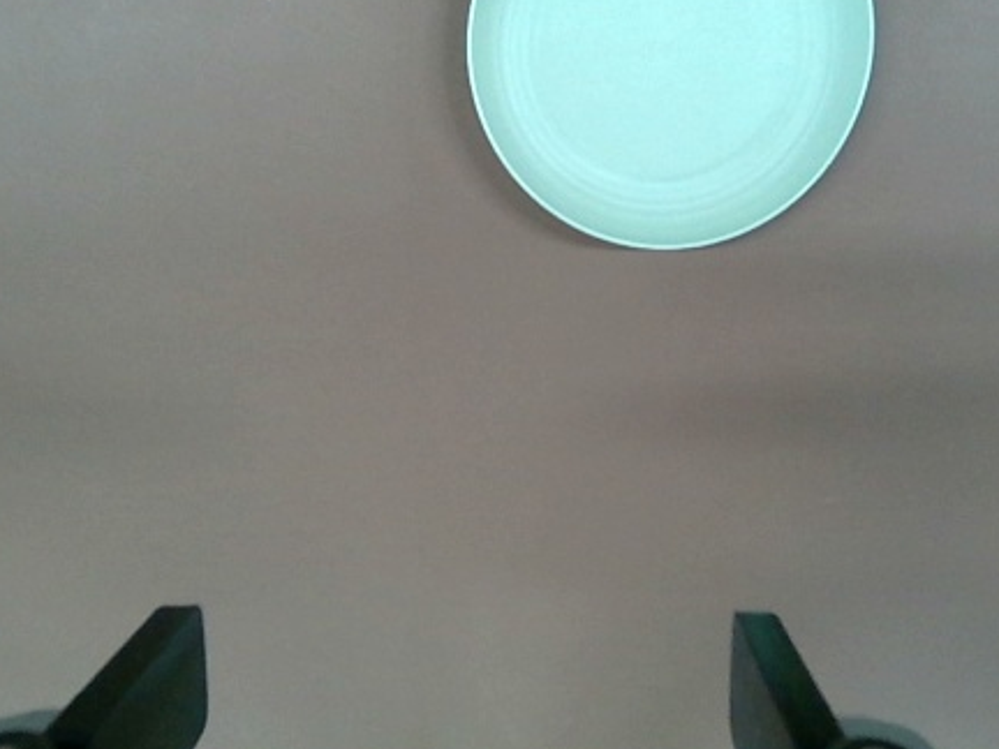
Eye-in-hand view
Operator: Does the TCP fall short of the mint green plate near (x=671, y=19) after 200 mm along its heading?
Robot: Yes.
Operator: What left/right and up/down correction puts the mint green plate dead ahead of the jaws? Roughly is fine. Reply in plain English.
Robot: Move the gripper 90 mm right and 180 mm up.
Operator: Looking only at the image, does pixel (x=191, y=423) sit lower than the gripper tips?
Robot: No.
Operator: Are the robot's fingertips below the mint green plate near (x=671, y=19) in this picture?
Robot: Yes.
